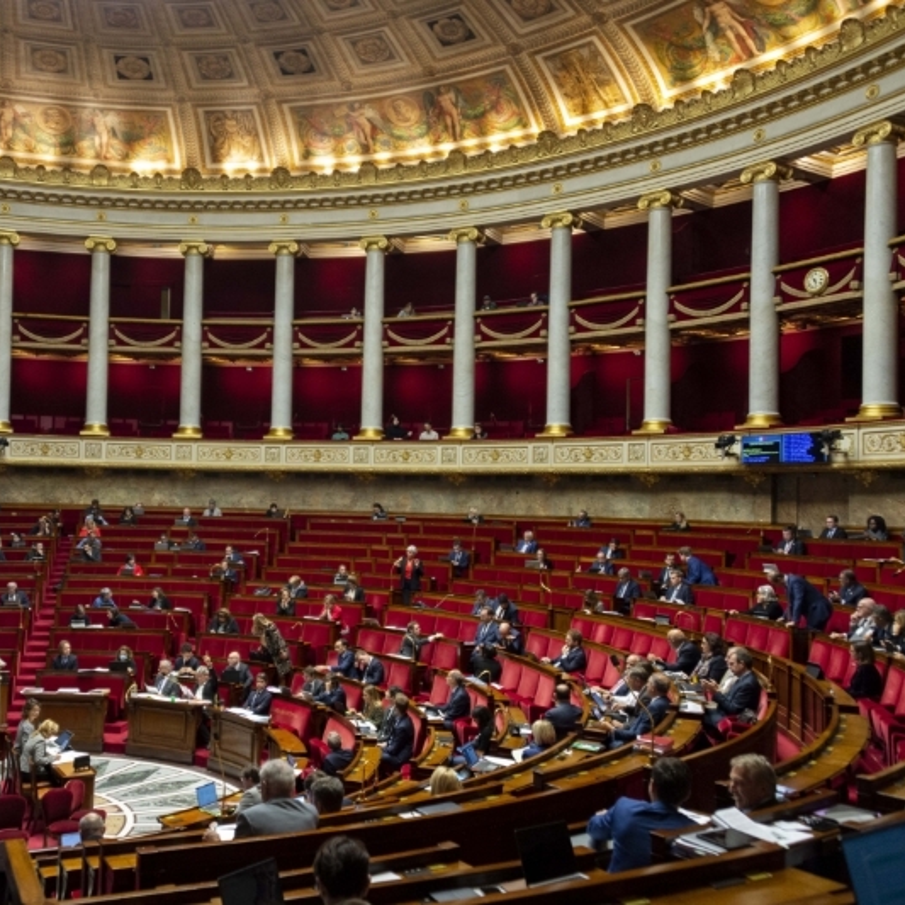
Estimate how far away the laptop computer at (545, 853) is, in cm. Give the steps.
Endpoints: (538, 824), (551, 879)
True size ~ 21.7 cm
Apparent size = sqrt((551 - 538)**2 + (879 - 824)**2) = 57 px
Focal length ~ 1020 px
Depth = focal length * true size / apparent size = 1020 * 21.7 / 57 = 388.3 cm
